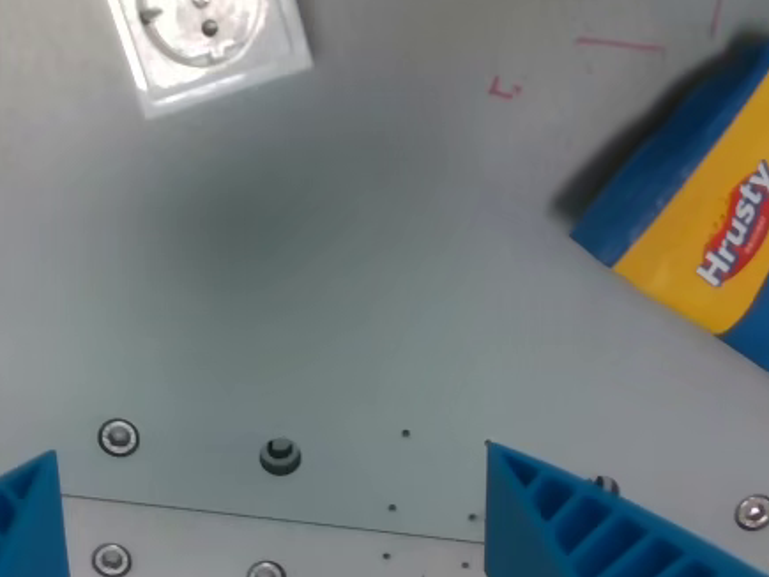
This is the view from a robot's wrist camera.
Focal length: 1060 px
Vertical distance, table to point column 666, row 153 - 2.7 cm
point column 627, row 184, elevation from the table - 2.8 cm
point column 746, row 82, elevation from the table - 2.9 cm
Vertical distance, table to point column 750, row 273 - 3.2 cm
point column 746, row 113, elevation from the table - 3.1 cm
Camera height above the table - 42.2 cm
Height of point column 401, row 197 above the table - 0.0 cm
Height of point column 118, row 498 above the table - 0.0 cm
